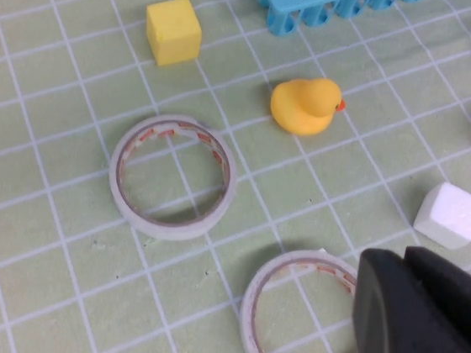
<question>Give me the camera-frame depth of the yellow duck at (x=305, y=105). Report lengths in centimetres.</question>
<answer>40.1 centimetres</answer>
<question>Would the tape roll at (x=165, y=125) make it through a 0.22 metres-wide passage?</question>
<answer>yes</answer>
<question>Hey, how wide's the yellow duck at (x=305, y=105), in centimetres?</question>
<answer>5.9 centimetres</answer>
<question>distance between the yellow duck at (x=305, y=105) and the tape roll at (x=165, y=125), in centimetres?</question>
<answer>11.1 centimetres</answer>
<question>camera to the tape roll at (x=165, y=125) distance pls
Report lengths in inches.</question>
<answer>15.8 inches</answer>
